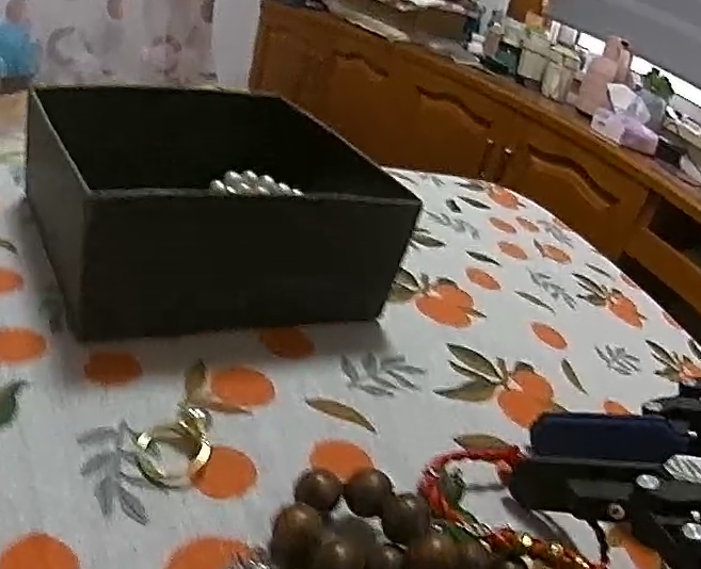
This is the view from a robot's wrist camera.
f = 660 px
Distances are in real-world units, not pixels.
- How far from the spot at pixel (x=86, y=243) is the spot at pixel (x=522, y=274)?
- 267 millimetres
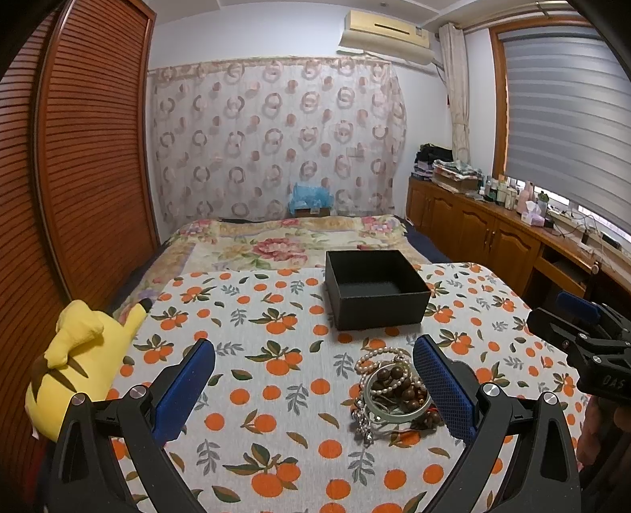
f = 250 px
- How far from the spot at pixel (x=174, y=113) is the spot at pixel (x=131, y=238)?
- 1420 millimetres
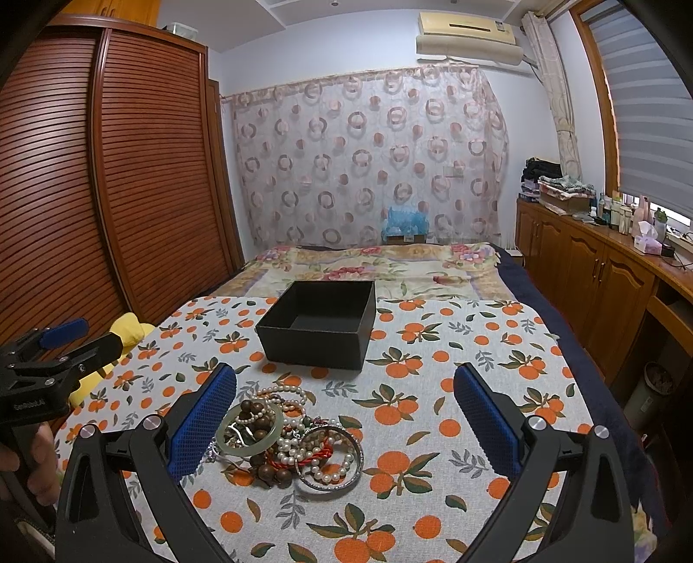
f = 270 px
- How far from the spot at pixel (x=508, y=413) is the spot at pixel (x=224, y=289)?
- 1230 millimetres
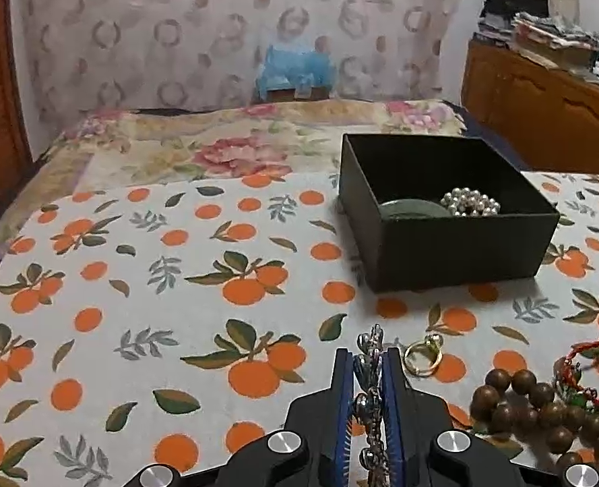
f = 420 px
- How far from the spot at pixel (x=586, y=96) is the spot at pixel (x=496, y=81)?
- 651 millimetres
